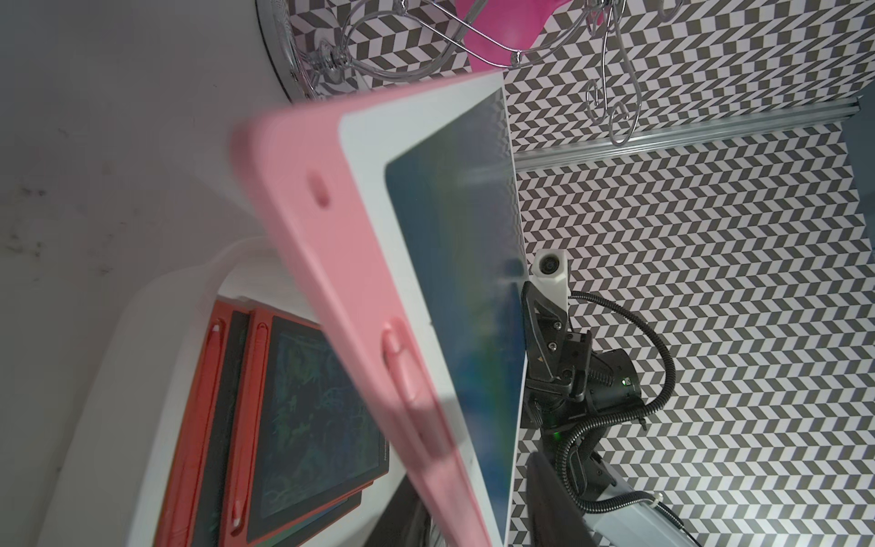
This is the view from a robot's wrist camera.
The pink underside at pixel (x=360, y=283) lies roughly 2.8 in from the fingertips.
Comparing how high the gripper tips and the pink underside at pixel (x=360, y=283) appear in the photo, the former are lower.
